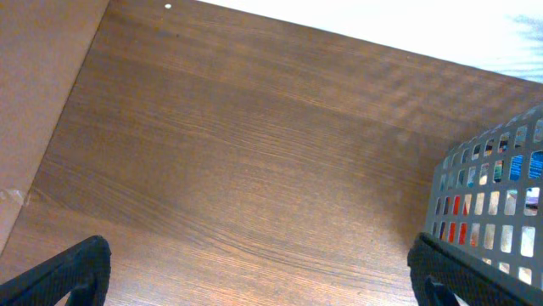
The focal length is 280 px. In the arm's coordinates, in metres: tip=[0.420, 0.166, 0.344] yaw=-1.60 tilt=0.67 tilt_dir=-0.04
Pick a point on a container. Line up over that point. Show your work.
Container: pixel (491, 212)
Going straight down, the gripper lands at: (268, 222)
Gap right in the image ≈ 0.236 m
Gap up in the image ≈ 0.017 m
Image right, in the arm's axes = (cos(yaw), sin(yaw)) = (cos(-1.60), sin(-1.60)) = (-0.029, -1.000)
Image up, in the arm's axes = (-sin(yaw), cos(yaw)) = (1.000, -0.029)
Move = gap right × image right + gap up × image up = 0.236 × (-0.029, -1.000) + 0.017 × (1.000, -0.029) = (0.010, -0.236) m
Goal = tip + move = (0.420, 0.166) + (0.010, -0.236) = (0.430, -0.070) m
Length of the move = √(0.010² + (-0.236)²) = 0.236 m
Lined up already (within 0.02 m)? 0.236 ≥ 0.02, so no
